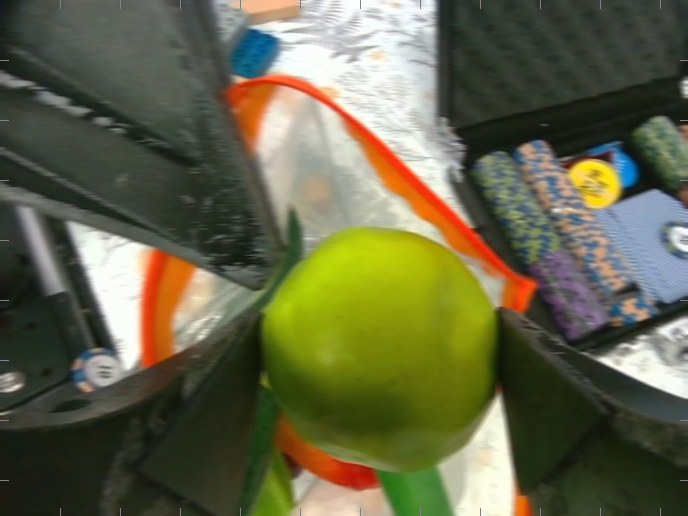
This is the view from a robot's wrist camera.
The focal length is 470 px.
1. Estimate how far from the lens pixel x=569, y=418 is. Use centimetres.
about 8.4 cm
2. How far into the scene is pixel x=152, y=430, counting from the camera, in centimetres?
about 7.8 cm
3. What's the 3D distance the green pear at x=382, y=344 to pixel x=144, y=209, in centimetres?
about 6.3 cm
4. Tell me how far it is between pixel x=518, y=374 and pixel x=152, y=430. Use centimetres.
about 8.5 cm
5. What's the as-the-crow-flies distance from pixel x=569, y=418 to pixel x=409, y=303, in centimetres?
about 4.2 cm
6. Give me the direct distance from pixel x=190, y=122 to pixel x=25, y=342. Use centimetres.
about 33.0 cm
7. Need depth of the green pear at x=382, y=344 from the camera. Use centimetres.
about 10.6 cm
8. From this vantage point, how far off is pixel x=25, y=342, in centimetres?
about 35.2 cm
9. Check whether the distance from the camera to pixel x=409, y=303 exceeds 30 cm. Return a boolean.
false
